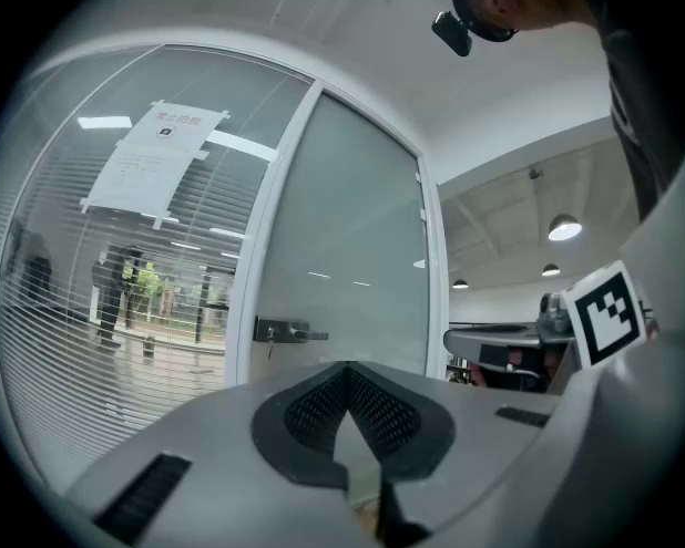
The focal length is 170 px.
viewer distance to the point at <227, 338> - 14 in.
handle in view - Y.
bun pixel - No bun in this image.
